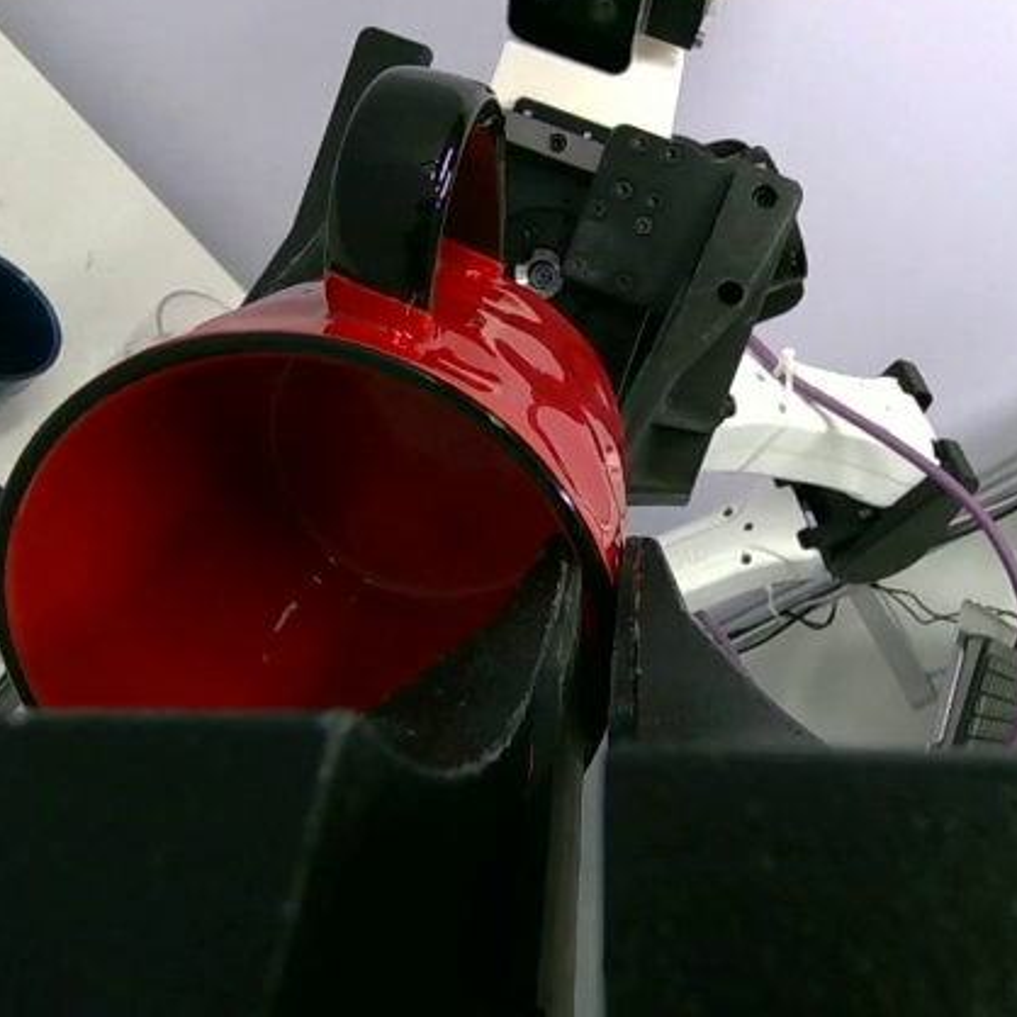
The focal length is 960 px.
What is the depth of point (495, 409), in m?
0.121
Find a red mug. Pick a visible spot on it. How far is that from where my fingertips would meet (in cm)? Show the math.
Where the fingertips would meet: pixel (610, 552), depth ≈ 14.9 cm
Red mug: pixel (298, 499), depth ≈ 17.7 cm
Forward = object depth - fingertip depth = 17.7 - 14.9 = 2.8 cm
Right of the fingertips ≈ -5.9 cm
Down from the fingertips ≈ -0.6 cm
Total distance = √(forward² + right² + down²) = √(2.8² + (-5.9)² + (-0.6)²) = 6.6 cm
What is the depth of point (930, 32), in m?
0.766
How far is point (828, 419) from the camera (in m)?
0.498
